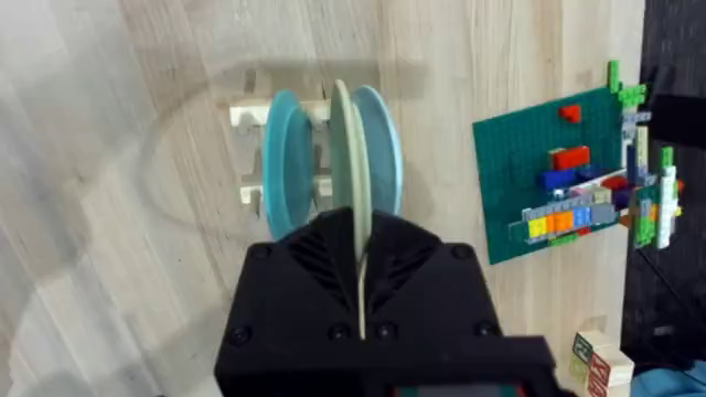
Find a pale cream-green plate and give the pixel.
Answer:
(344, 165)

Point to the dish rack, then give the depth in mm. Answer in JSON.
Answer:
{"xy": [249, 115], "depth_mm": 323}

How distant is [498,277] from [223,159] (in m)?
0.314

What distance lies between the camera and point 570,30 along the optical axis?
37.3cm

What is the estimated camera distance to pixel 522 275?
1.489 feet

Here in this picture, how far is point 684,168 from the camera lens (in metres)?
1.569

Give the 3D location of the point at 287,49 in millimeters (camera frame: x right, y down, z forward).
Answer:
(-57, -117, 329)

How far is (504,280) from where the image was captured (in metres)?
0.451

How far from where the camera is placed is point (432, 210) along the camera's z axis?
404 millimetres

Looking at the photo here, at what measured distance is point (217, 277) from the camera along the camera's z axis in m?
0.382

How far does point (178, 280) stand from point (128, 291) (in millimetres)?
44

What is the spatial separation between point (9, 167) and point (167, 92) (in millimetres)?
136

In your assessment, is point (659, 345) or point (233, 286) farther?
point (659, 345)

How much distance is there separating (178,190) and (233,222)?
0.054 metres

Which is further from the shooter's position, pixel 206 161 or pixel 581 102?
pixel 581 102

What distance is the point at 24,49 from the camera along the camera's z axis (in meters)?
0.294

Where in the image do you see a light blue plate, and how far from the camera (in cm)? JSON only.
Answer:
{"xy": [285, 154], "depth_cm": 25.5}

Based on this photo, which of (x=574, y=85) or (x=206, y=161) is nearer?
(x=206, y=161)

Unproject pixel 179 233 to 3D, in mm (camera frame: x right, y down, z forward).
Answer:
(-159, 36, 360)

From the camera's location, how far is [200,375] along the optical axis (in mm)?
413
